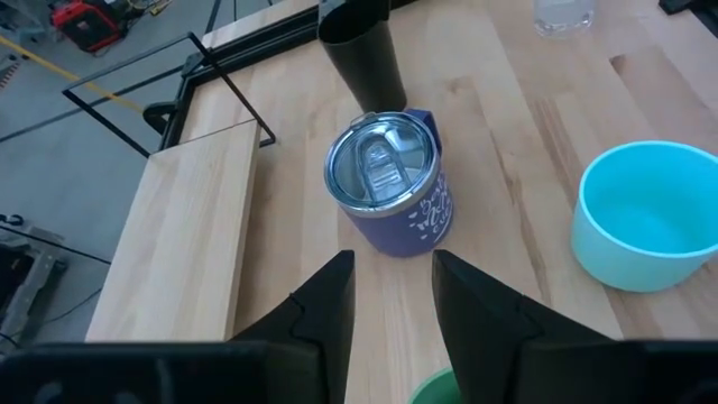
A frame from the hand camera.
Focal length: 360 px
Estimate, in the real 3D scene, the distance from point 666,82 to the blue-purple mug at 388,184. Use centimeters. Leave out the unit.
31.0

If I'm looking through this camera, how far away is the blue-purple mug at 388,184? Use centimeters. Leave out the unit.
29.7

Seen from the camera, which is farther off, point 666,82 or point 673,293?
point 666,82

How far off is point 578,109 from whoever took this picture? Use centimeters. Leave out the unit.
38.1

How far off is point 429,286 from whoever took this picture? Use centimeters. Leave out the unit.
34.6

Give the 3D distance separating point 549,58 and point 429,286. Use centimeters. Leave out the unit.
30.8

